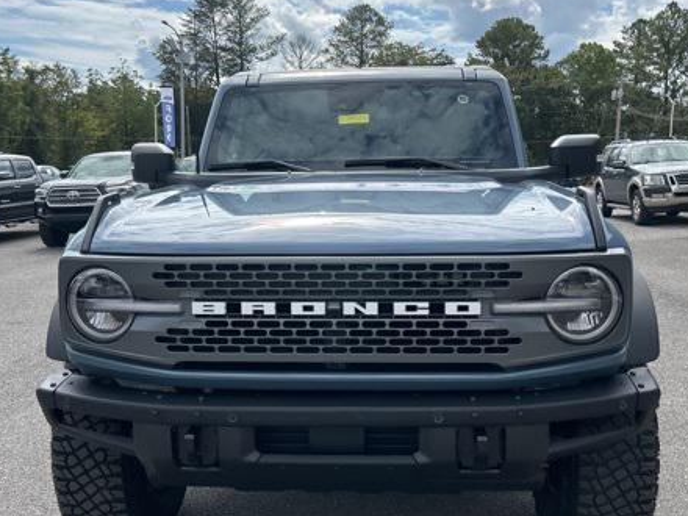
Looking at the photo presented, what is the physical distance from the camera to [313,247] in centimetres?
244

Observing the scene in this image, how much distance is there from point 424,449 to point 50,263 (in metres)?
11.4

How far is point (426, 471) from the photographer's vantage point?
2405mm

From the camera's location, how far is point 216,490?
3.74 metres

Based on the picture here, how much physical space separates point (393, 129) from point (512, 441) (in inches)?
80.8

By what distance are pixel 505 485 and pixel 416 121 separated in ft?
6.88

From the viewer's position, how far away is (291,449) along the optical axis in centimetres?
246

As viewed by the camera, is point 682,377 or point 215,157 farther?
point 682,377

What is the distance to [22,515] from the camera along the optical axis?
3.49 meters

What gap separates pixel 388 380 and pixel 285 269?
17.7 inches

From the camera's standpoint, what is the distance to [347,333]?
243 cm

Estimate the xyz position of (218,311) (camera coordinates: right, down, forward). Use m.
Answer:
(-0.38, 0.16, 2.46)

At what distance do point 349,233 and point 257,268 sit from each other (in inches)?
11.9

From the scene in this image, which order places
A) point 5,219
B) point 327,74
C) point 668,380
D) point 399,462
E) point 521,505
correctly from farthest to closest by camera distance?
point 5,219, point 668,380, point 327,74, point 521,505, point 399,462

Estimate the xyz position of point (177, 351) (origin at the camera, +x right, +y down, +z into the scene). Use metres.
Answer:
(-0.51, 0.28, 2.49)

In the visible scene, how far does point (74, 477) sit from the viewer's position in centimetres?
286

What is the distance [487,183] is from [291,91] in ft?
4.31

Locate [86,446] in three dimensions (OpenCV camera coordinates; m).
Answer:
(-0.90, 0.66, 2.84)

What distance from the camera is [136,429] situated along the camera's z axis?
2488mm

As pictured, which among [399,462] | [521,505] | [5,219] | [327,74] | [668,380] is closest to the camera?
[399,462]

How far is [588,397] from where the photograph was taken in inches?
95.6

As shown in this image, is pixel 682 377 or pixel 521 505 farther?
pixel 682 377

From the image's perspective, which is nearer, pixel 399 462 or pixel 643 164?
pixel 399 462
